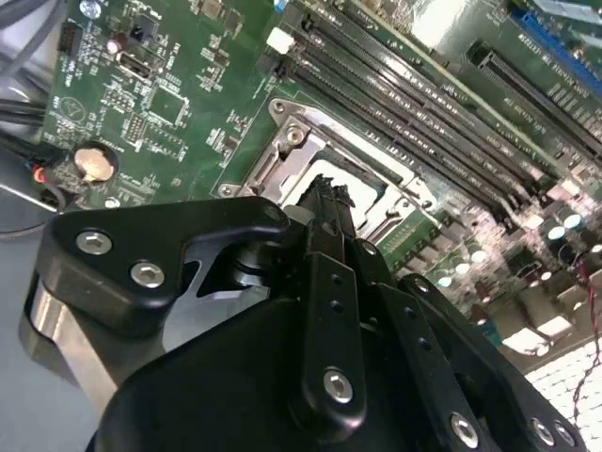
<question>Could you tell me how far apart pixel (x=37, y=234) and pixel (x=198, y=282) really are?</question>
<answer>15.3 cm</answer>
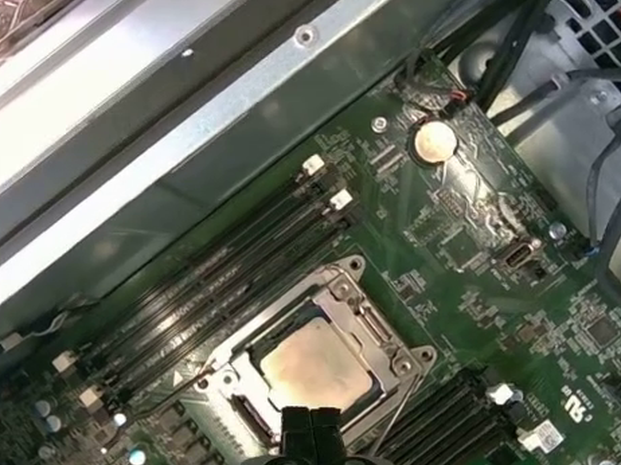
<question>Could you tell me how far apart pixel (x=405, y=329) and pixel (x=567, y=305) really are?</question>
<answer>8.0 cm</answer>
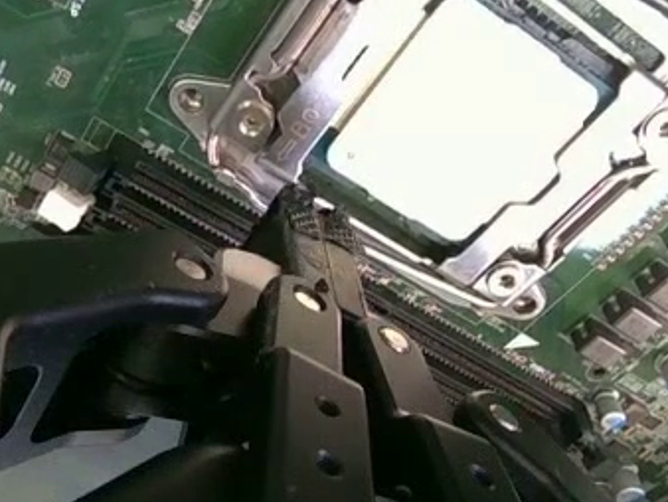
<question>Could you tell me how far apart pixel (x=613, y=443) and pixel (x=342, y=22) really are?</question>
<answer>14.4 cm</answer>
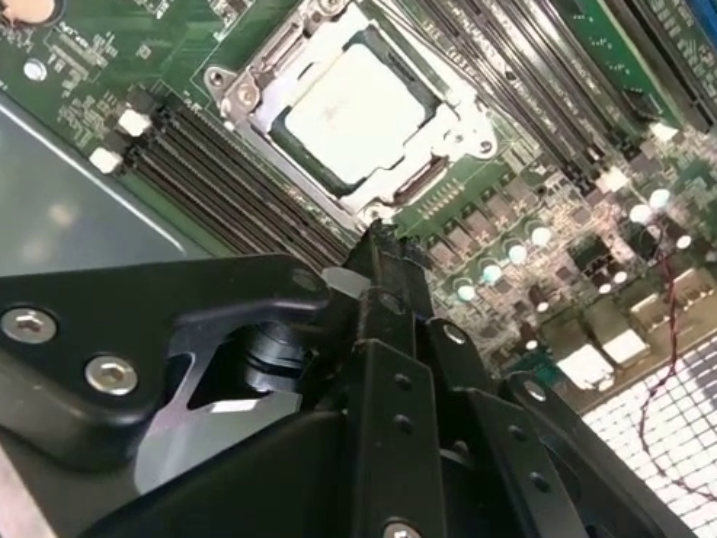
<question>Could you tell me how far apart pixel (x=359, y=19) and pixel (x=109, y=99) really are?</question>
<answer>10.2 cm</answer>
